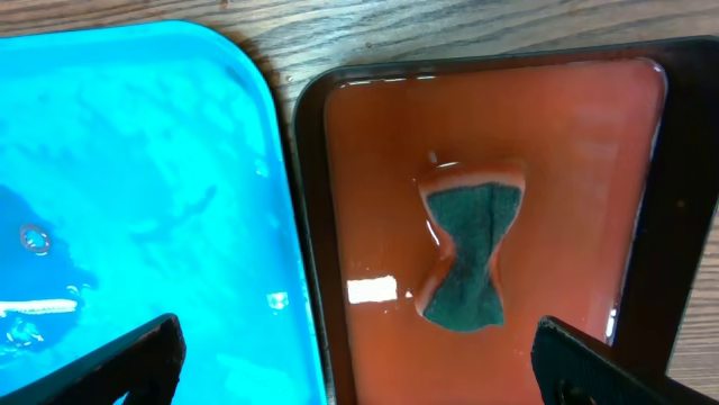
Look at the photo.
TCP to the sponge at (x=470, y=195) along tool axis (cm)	9.3
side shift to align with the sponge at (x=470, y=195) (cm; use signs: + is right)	+5.6
